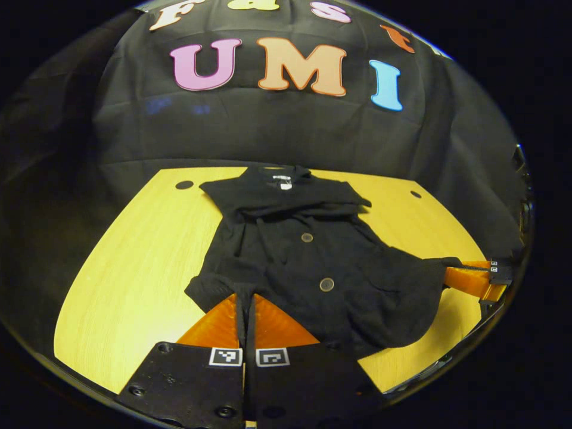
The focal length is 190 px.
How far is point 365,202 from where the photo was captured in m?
0.408

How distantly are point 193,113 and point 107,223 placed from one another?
0.711 m

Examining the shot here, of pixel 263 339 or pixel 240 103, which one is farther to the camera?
pixel 240 103

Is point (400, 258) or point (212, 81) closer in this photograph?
point (400, 258)

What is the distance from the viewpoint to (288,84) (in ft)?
1.850

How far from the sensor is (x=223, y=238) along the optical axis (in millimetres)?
299

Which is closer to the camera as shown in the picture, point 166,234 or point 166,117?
point 166,234

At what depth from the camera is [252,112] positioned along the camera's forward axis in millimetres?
630

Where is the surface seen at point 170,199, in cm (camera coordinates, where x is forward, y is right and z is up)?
(39.2, -27.7, 4.3)

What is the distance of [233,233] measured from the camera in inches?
12.00

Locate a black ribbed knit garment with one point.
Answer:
[308, 262]

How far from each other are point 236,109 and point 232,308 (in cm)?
75.4

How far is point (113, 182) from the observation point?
0.619 m

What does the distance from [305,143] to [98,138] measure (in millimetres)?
968

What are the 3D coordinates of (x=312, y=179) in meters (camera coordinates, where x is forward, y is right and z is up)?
(0.503, 0.074, 0.106)

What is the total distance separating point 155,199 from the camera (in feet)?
1.250

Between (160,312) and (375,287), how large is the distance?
30.2cm

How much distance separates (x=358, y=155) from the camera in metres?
0.739

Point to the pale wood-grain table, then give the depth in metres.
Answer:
(135, 286), 0.190 metres
